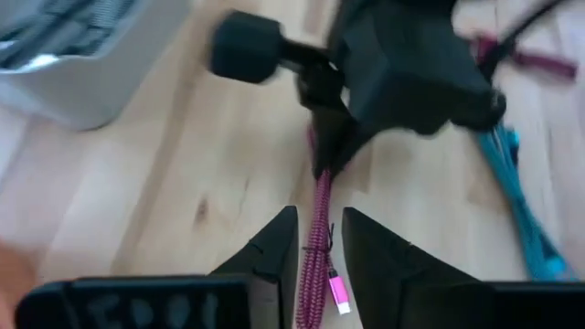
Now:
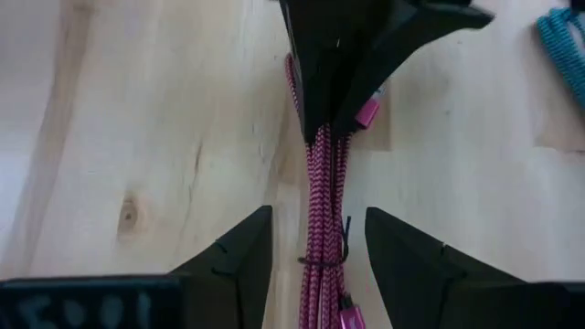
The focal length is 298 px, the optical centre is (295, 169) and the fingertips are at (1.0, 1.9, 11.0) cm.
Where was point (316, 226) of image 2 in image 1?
[315, 227]
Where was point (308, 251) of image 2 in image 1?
[309, 242]
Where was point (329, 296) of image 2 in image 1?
[319, 270]
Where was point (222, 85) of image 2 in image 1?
[266, 139]
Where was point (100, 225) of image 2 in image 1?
[183, 216]
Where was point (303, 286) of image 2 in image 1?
[304, 263]
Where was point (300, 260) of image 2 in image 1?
[303, 248]
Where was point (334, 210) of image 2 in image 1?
[327, 220]
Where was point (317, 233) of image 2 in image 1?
[316, 231]
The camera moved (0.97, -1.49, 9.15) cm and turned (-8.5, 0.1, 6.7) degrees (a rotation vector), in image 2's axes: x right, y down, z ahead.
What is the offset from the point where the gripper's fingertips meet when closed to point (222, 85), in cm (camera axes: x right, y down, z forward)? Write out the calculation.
Match in image 1: (266, 139)
Lens distortion: small
Corrected for the turn = (266, 139) rotated by (8.5, -0.1, -6.7) degrees = (259, 97)
Parallax in x = 259 - 222 = 37 px
Pixels from centre = 259 - 295 = -36 px
Depth = (focal length * move right - pixels from centre * move ahead) / parallax = (298 * 0.97 - (-36) * 9.15) / 37 = (289.06 - (-329.4)) / 37 = 618.46 / 37 = 16.7 cm
Right of the camera = (x - centre x) * depth / focal length = (222 - 295) * 16.7 / 298 = -4.1 cm
Down from the camera = (y - centre y) * depth / focal length = (85 - 169) * 16.7 / 298 = -4.7 cm
From the fingertips = (right, down, depth) - fingertips = (-4.1, -4.7, 16.7) - (1.0, 1.9, 11.0) = (-5.1, -6.6, 5.7) cm
Is that point where the fingertips would close? no
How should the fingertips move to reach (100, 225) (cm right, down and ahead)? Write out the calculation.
Match in image 1: (183, 216)
Lens distortion: small
Corrected for the turn = (183, 216) rotated by (8.5, -0.1, -6.7) degrees = (188, 184)
Parallax in x = 188 - 100 = 88 px
Pixels from centre = 188 - 295 = -107 px
Depth = (focal length * move right - pixels from centre * move ahead) / parallax = (298 * 0.97 - (-107) * 9.15) / 88 = (289.06 - (-979.05)) / 88 = 1268.11 / 88 = 14.4 cm
Right of the camera ~ -9.6 cm
Down from the camera ~ 2.7 cm
From the fingertips = (right, down, depth) - fingertips = (-9.6, 2.7, 14.4) - (1.0, 1.9, 11.0) = (-10.6, 0.8, 3.4) cm
Is that point where the fingertips would close? no
